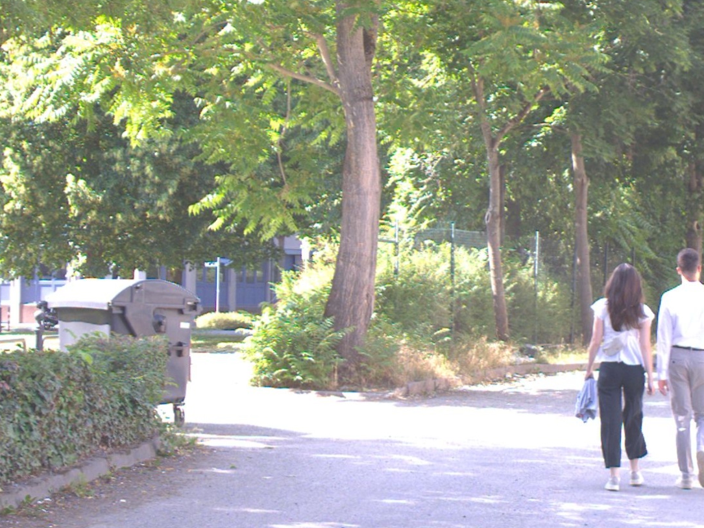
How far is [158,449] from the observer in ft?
57.1

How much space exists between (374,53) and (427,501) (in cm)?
1272

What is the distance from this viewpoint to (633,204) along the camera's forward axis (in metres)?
47.6

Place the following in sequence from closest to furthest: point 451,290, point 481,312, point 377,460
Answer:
point 377,460 < point 451,290 < point 481,312

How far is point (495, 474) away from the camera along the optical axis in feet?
57.0

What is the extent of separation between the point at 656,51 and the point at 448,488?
20999 mm

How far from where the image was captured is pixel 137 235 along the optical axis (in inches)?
1679

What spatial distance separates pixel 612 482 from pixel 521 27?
486 inches

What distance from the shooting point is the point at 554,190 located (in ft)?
160

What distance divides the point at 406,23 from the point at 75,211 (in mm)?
13206

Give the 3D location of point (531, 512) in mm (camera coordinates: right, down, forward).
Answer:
(1206, 1652, 14934)

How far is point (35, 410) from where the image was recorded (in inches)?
555

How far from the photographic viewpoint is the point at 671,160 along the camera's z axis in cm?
4208

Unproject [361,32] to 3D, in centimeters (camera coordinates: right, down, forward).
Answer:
(12, -282, 2725)

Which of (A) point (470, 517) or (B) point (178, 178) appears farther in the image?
(B) point (178, 178)

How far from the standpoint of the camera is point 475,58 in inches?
1274

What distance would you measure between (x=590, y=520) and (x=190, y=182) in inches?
1071

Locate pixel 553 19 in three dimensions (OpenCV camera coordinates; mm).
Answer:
(2435, -2948, 26953)

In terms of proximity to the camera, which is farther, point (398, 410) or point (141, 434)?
point (398, 410)

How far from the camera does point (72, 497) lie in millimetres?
14119

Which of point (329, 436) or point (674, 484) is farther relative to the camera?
point (329, 436)

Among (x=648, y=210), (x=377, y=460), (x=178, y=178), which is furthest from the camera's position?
(x=648, y=210)

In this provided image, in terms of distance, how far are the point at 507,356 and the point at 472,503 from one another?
15.8 m
